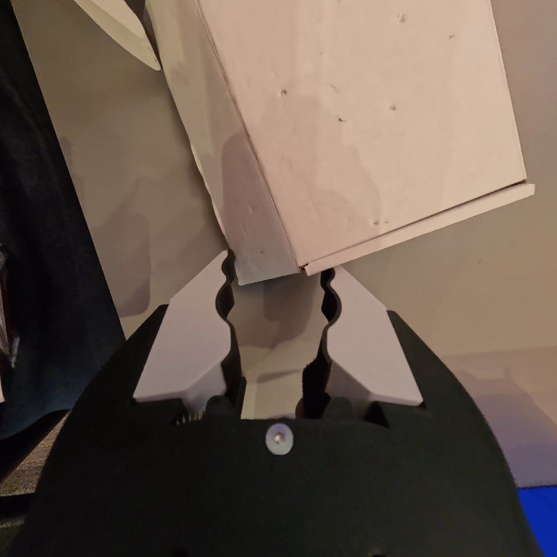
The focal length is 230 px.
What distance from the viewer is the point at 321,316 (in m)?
0.171

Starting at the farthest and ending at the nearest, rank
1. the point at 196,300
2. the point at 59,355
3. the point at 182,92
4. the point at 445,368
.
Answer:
the point at 59,355
the point at 182,92
the point at 196,300
the point at 445,368

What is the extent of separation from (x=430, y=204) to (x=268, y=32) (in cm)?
9.5

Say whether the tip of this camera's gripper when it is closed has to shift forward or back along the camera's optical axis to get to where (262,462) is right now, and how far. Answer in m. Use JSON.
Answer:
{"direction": "back", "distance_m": 0.106}

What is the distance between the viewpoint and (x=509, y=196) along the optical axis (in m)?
0.099

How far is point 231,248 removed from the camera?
0.153m

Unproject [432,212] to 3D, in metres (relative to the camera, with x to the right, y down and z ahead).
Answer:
(0.067, -0.029, 0.102)

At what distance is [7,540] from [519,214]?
353mm

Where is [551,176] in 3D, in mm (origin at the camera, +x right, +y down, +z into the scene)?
(176, -66, 151)

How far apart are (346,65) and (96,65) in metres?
0.155

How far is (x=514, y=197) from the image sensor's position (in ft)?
0.326

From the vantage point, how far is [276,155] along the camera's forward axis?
100 mm

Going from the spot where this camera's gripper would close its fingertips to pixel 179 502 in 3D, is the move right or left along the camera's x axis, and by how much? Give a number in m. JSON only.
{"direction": "left", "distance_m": 0.018}

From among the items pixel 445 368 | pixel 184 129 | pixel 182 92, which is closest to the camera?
pixel 445 368

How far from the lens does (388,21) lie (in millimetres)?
90

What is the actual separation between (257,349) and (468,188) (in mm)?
154

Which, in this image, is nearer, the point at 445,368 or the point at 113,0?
the point at 445,368

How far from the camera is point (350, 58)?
0.304 feet

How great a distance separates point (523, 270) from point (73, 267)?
1.047 ft

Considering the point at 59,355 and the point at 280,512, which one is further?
the point at 59,355

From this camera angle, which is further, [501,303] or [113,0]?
[501,303]

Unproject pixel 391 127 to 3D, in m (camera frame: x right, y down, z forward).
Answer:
(0.047, -0.063, 0.097)

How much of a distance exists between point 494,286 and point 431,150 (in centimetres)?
12.4

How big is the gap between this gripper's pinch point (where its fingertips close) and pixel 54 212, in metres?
0.158

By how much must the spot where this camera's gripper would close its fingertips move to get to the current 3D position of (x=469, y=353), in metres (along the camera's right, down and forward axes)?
(0.141, 0.070, 0.021)

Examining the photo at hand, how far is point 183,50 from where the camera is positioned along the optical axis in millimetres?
109

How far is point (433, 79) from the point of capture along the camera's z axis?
9.4cm
